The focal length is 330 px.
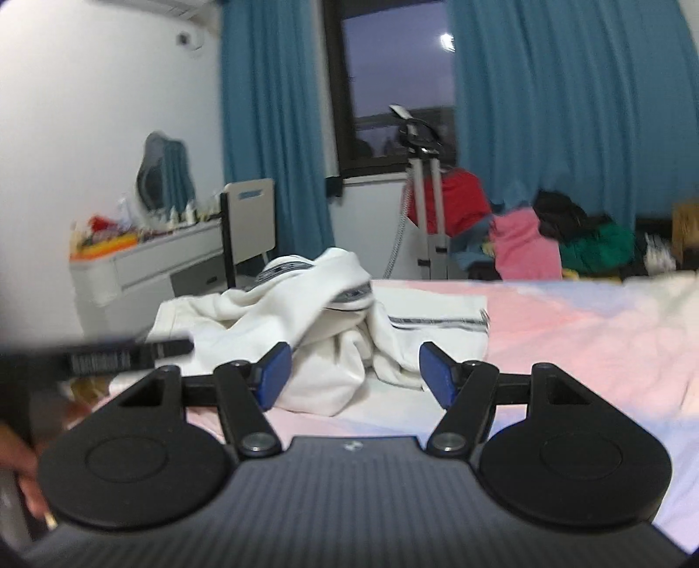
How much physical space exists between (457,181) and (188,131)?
1.92m

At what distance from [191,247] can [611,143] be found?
7.186ft

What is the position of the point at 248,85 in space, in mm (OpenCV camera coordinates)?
(-816, -1457, 2068)

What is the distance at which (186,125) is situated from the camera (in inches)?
77.74

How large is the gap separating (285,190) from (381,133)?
0.77 meters

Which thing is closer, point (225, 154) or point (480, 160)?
point (480, 160)

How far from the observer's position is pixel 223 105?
221.3cm

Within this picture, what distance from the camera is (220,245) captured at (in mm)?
1656

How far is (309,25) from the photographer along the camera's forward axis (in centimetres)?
173.1

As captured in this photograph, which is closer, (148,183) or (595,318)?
(595,318)

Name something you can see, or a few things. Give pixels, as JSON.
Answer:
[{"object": "white garment", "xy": [323, 331]}]

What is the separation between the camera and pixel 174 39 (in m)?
1.67

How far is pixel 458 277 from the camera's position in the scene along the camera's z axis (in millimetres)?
1529

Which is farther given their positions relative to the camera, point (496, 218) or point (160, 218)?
point (160, 218)

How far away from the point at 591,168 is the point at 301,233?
6.037ft

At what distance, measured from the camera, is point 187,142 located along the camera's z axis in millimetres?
2009

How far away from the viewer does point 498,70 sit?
1.32 meters

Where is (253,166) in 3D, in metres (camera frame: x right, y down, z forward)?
(-0.765, -0.825, 2.247)
